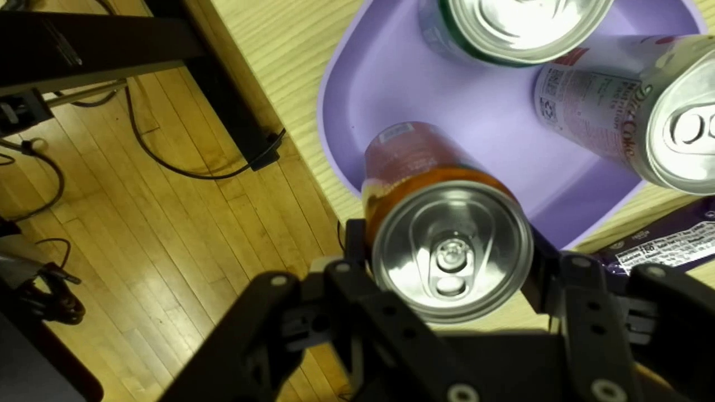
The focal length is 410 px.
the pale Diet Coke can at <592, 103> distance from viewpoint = 0.177m
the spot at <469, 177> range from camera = 0.133m
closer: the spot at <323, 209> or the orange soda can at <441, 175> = the orange soda can at <441, 175>
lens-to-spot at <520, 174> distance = 0.262m
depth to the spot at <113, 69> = 0.581m
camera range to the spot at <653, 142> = 0.145m
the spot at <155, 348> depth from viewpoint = 1.305m
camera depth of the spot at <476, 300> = 0.142m
